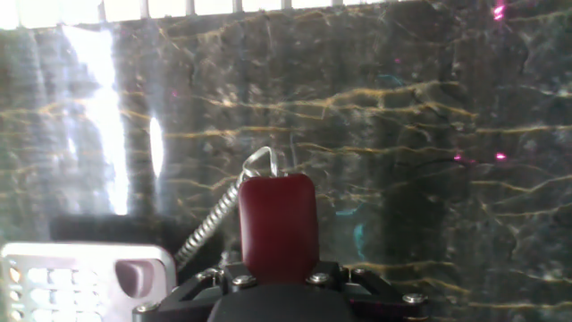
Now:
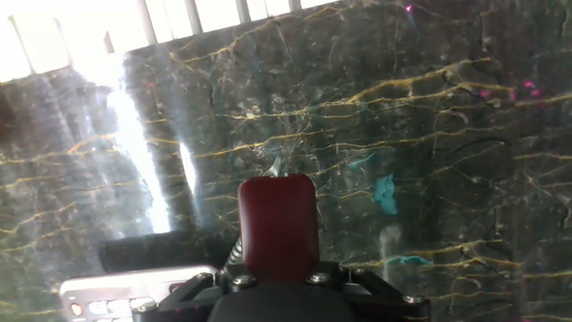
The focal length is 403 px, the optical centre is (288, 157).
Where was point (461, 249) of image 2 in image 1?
[412, 268]
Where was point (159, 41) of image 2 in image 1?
[152, 16]
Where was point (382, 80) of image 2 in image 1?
[356, 88]
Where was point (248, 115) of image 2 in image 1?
[224, 101]
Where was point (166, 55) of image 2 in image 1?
[155, 30]
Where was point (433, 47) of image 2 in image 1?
[407, 64]
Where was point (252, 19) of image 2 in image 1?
[244, 10]
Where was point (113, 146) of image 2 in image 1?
[85, 111]
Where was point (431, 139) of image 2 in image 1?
[394, 152]
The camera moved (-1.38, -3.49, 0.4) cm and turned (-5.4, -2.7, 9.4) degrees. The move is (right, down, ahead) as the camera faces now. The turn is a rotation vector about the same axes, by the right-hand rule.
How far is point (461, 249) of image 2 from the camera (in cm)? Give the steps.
In image 1: (412, 268)
Lens distortion: small
Without the rotation = (412, 268) rotated by (5.4, 2.7, -9.4) degrees = (444, 207)
Shift in y = 207 - 249 = -42 px
Pixels from centre = 207 - 157 = 50 px
Depth = (focal length * move down - pixels from centre * move ahead) / shift = (403 * (-3.49) - 50 * 0.4) / (-42) = (-1406.47 - 20) / (-42) = -1426.47 / (-42) = 34.0 cm
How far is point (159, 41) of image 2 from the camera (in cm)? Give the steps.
In image 1: (152, 16)
Lens distortion: small
Without the rotation = (152, 16) rotated by (5.4, 2.7, -9.4) degrees = (144, -2)
Shift in y = -2 - 41 = -43 px
Pixels from centre = -2 - 157 = -159 px
Depth = (focal length * move down - pixels from centre * move ahead) / shift = (403 * (-3.49) - (-159) * 0.4) / (-43) = (-1406.47 - (-63.6)) / (-43) = -1342.87 / (-43) = 31.2 cm
